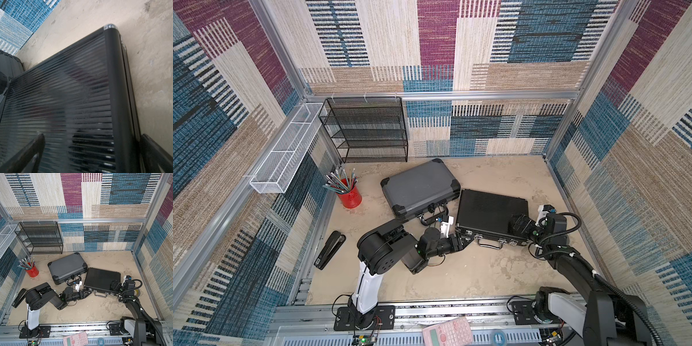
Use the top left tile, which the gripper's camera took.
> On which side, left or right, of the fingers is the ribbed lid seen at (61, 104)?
Left.
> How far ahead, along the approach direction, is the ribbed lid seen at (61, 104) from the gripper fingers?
Roughly 0.060m.
